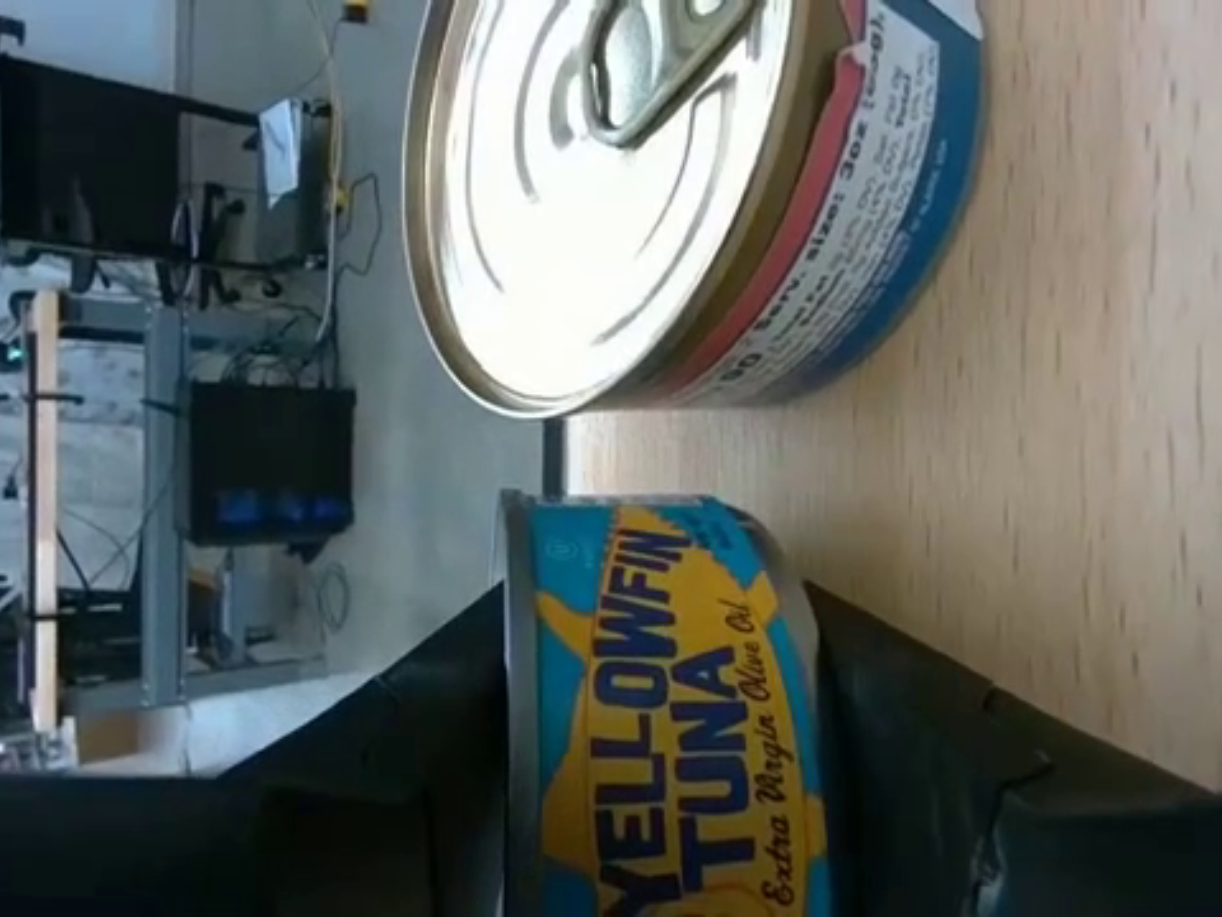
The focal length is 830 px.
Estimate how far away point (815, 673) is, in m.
0.08
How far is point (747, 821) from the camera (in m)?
0.07
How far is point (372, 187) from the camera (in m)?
2.35
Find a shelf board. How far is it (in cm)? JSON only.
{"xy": [1195, 513], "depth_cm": 8.2}
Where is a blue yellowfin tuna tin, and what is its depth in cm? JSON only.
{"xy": [647, 727], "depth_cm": 7.5}
